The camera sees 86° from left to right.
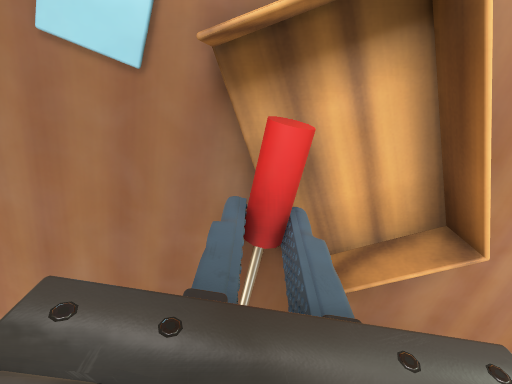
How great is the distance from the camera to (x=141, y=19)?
136mm

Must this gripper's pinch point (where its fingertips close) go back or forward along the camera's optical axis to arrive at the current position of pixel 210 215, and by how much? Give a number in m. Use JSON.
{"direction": "forward", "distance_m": 0.032}

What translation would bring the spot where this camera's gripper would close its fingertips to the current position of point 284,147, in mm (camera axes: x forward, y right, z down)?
(-38, 8, -33)

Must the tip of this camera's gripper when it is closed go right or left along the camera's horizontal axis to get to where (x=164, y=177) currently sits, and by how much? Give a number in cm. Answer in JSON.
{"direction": "left", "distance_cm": 6.2}

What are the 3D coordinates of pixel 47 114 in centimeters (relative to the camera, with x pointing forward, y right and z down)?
(15.9, -12.1, -4.5)

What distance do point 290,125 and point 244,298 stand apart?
0.335 feet

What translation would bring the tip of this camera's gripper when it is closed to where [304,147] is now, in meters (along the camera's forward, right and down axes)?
(-0.036, 0.016, -0.033)

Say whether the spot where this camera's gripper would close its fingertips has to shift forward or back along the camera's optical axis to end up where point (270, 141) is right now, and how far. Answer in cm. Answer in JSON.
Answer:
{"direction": "back", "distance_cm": 3.6}

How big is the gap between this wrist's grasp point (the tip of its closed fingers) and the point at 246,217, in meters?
0.02

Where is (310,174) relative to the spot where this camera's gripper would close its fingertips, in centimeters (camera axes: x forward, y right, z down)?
(1.5, 2.9, -2.5)

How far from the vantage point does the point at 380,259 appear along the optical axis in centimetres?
17.1

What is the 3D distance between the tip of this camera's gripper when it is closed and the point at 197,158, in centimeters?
5.5

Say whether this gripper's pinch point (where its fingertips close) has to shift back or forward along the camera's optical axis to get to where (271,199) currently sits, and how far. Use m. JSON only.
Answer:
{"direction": "back", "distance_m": 0.028}

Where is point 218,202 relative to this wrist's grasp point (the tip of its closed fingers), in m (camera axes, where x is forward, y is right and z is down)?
(0.028, -0.029, -0.007)

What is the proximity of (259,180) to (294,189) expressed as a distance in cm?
1.7

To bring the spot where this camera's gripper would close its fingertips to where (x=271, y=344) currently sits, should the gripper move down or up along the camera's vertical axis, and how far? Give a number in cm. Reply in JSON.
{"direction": "down", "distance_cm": 1.7}

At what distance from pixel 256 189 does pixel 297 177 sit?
0.064ft

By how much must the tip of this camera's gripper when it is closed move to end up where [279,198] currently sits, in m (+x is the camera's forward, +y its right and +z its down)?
(-0.029, 0.006, -0.011)

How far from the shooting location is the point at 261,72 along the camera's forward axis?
0.14 m

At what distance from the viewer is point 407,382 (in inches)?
2.11
